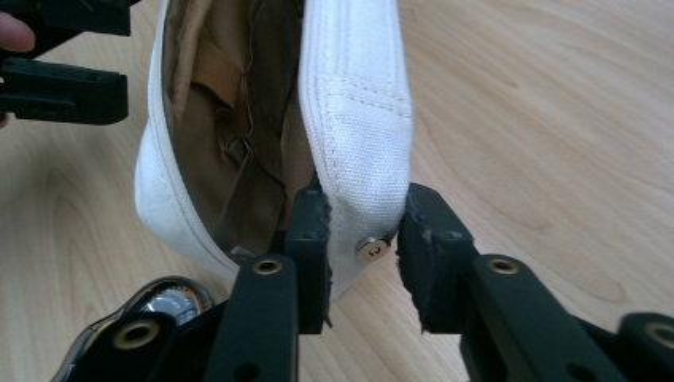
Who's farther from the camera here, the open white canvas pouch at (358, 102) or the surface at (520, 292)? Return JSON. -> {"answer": "open white canvas pouch at (358, 102)"}
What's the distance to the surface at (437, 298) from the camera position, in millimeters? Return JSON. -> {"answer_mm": 76}
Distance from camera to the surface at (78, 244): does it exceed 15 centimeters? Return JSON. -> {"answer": true}
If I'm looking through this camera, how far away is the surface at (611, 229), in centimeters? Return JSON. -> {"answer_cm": 16.7}
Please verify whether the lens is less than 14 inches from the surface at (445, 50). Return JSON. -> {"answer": true}
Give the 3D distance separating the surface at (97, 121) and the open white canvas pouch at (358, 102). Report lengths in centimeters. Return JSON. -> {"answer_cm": 12.3}
